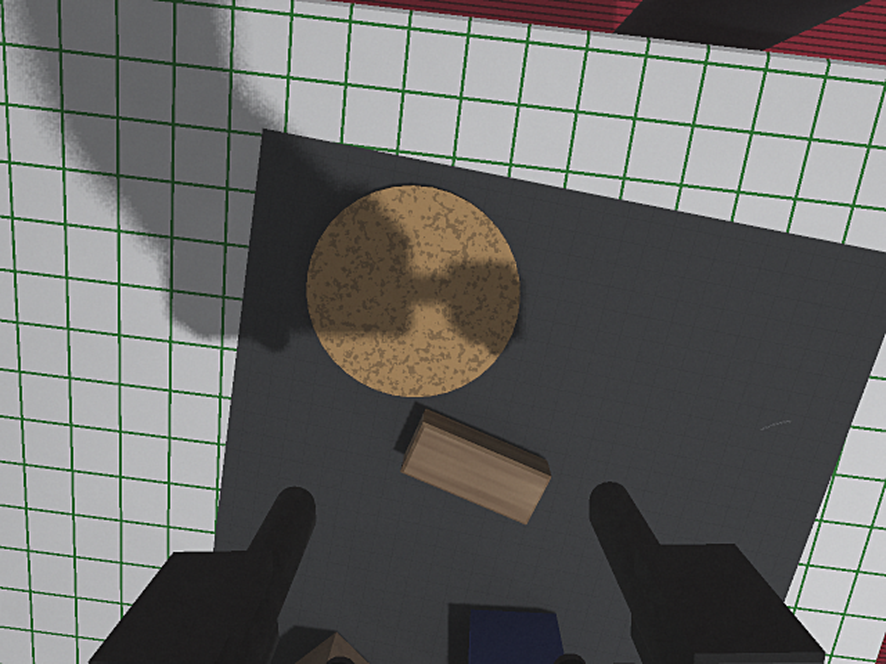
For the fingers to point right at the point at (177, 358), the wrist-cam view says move up.
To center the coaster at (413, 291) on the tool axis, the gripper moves 2 centimetres left and 4 centimetres up.
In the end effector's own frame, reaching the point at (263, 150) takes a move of 8 centimetres left, 10 centimetres up and 11 centimetres forward.
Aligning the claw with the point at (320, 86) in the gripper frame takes 5 centimetres left and 13 centimetres up.
